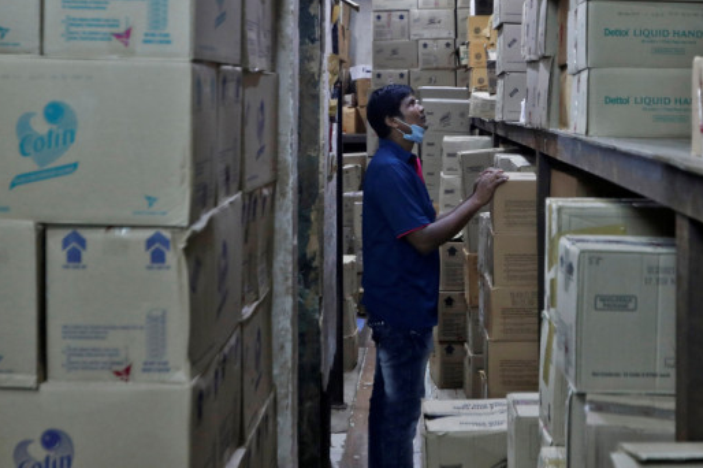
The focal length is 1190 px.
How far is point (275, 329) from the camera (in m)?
3.224
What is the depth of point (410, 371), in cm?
380.6
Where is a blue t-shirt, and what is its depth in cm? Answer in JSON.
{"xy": [390, 252], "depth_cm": 376.7}
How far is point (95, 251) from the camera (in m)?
2.345
